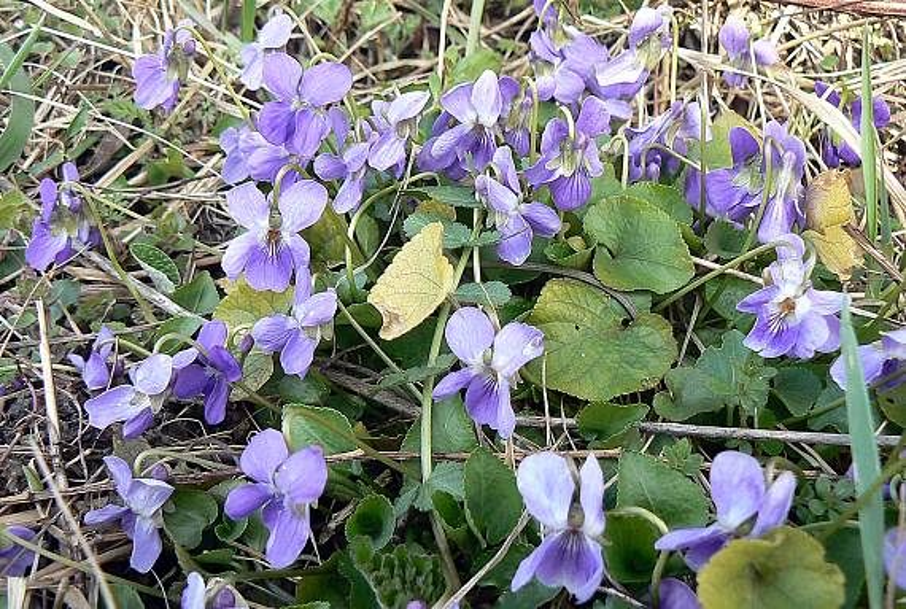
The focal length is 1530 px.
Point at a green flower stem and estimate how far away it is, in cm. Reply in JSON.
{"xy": [716, 274], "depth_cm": 27.0}
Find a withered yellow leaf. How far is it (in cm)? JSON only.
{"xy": [414, 283], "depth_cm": 26.6}
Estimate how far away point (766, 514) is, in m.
0.21
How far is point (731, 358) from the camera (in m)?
0.27
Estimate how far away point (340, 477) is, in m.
0.26
